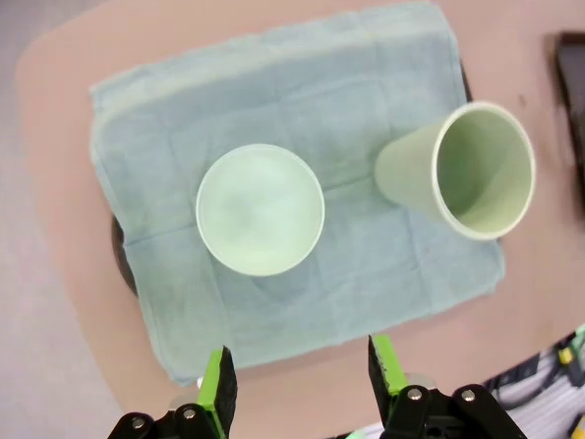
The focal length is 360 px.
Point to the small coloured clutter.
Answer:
(580, 435)

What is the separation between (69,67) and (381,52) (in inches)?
13.81

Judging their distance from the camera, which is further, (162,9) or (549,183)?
(549,183)

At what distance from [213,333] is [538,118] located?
18.94 inches

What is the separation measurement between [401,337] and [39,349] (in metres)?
1.59

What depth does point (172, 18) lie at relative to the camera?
1.095 feet

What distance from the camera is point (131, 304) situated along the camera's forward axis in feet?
1.23

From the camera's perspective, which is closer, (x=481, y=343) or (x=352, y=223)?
(x=352, y=223)

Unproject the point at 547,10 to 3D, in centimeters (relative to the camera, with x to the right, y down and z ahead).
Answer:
(37.1, -30.5, 35.6)

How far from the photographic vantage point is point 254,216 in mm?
354

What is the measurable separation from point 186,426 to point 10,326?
1759 millimetres

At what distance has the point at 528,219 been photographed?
39.3cm

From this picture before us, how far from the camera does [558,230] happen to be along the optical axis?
0.40 meters

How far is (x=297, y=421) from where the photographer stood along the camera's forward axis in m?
0.41

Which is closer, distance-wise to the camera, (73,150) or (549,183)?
(73,150)

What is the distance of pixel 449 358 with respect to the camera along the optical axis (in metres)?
0.41

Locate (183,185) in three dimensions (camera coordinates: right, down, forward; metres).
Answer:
(-0.112, -0.035, 0.353)

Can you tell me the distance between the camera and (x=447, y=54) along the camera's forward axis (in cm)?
33.3
